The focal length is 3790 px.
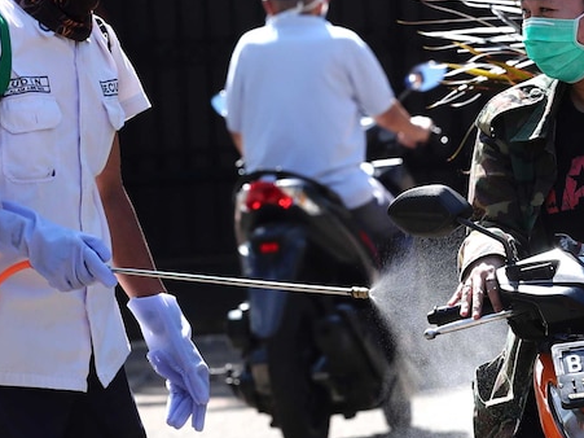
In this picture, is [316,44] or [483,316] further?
[316,44]

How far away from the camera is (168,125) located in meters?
28.8

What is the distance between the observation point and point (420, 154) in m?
27.0

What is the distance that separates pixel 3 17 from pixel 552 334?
62.7 inches

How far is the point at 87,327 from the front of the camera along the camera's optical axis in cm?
788

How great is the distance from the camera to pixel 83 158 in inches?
312

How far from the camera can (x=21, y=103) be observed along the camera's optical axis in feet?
25.1

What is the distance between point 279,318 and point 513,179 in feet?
23.9

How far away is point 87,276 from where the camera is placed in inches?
296

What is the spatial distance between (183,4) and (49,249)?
2115 centimetres

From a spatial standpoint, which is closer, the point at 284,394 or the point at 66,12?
the point at 66,12

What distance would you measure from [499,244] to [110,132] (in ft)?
4.23

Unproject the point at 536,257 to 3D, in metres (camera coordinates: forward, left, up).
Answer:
(6.67, -0.43, -0.07)

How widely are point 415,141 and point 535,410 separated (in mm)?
9394

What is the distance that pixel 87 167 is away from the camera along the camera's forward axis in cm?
796

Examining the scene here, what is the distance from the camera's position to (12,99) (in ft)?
25.1

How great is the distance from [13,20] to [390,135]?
9317mm

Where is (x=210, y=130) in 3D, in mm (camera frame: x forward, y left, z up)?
(28486, 613, 667)

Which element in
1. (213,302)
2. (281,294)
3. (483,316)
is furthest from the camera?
(213,302)

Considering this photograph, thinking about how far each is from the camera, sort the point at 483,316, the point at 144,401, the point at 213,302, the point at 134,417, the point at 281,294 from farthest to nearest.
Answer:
1. the point at 213,302
2. the point at 144,401
3. the point at 281,294
4. the point at 134,417
5. the point at 483,316

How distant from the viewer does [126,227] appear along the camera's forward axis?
8543 millimetres

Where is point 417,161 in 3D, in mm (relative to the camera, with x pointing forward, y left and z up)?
(27085, -898, 412)

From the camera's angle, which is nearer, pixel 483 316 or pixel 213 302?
pixel 483 316
